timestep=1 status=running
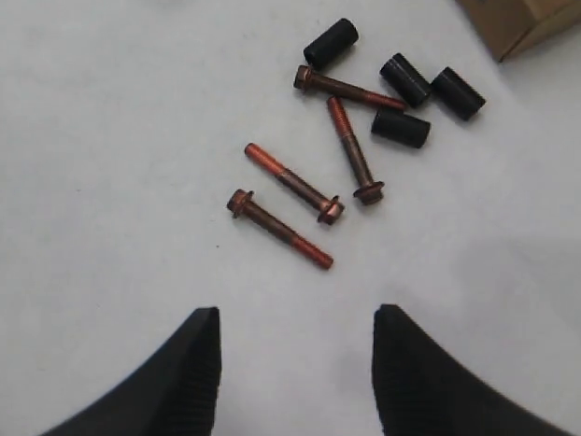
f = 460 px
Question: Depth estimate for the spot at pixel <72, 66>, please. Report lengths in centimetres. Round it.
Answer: 31 cm.

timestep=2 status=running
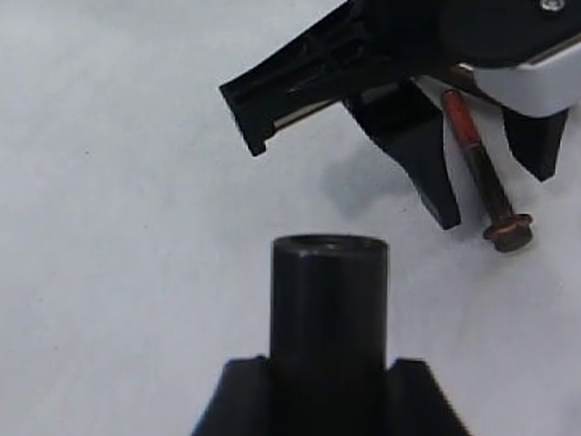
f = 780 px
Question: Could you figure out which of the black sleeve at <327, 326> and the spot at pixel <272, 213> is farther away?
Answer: The spot at pixel <272, 213>.

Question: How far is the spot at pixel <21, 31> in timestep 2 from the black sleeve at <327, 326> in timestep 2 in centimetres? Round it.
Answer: 30 cm.

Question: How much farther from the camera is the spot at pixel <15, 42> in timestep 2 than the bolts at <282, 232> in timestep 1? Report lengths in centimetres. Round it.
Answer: 8 cm.

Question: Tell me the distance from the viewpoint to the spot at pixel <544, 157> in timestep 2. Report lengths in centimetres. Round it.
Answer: 27 cm.

